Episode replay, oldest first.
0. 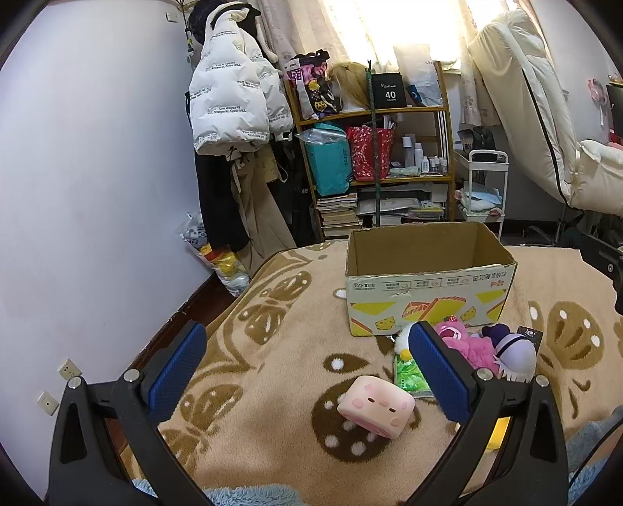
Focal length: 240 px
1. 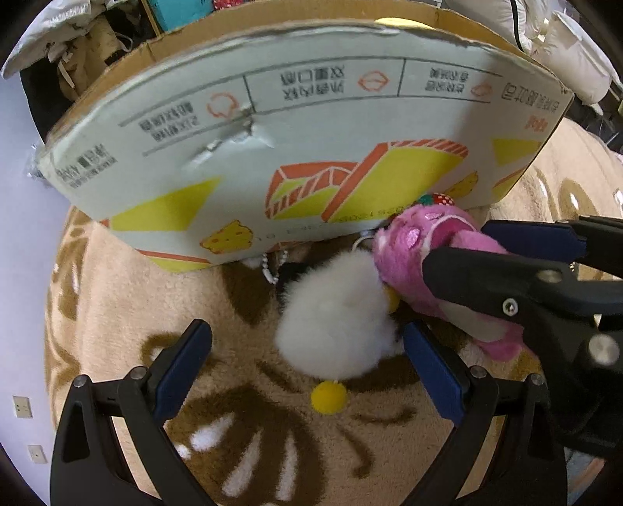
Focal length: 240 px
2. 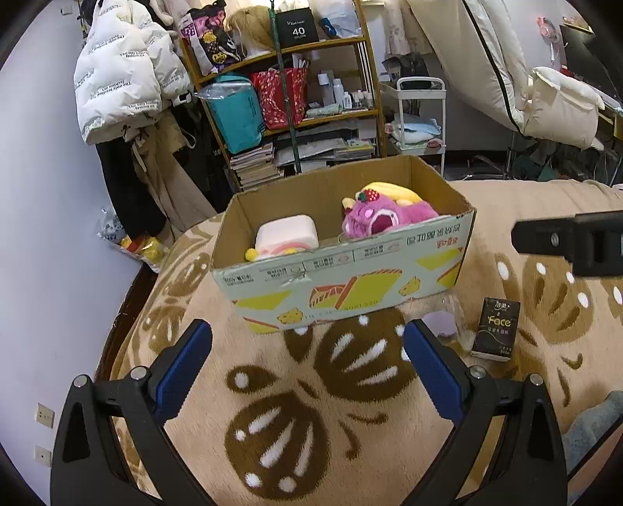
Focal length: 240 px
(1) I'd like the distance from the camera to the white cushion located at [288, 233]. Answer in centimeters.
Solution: 29.5 centimeters
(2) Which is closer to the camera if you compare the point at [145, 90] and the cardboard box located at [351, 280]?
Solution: The cardboard box located at [351, 280]
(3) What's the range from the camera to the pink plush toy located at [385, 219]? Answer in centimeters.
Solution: 20.1 centimeters
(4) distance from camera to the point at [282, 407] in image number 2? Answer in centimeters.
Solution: 20.5 centimeters
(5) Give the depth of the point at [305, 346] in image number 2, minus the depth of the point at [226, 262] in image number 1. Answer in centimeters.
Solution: 11.4 centimeters
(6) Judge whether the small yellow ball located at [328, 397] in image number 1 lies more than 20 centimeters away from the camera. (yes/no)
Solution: No
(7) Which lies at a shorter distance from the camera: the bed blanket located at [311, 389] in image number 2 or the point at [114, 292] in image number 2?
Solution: The bed blanket located at [311, 389] in image number 2
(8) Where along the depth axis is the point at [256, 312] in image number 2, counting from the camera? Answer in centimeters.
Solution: 23.1 centimeters
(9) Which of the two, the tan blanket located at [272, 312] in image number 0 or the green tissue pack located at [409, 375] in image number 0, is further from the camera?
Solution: The tan blanket
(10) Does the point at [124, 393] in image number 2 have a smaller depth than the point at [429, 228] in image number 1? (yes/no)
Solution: Yes
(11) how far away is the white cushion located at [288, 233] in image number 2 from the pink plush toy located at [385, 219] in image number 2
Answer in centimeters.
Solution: 13.2 centimeters
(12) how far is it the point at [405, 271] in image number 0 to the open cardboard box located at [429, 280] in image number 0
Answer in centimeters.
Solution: 15.8 centimeters
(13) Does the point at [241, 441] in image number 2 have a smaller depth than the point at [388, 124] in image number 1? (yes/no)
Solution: No
